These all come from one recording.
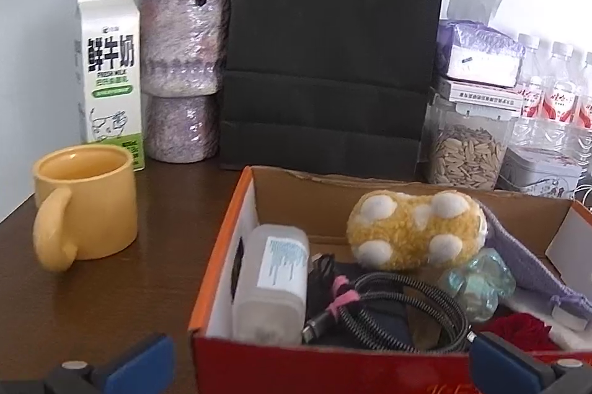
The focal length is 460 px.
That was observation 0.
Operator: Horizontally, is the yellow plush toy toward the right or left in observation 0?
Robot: right
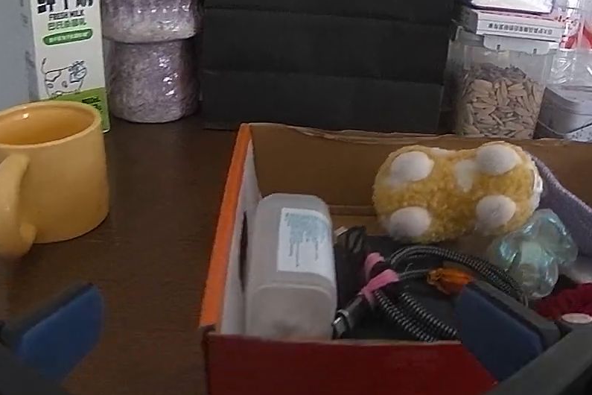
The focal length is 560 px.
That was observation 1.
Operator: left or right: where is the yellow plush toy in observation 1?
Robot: right
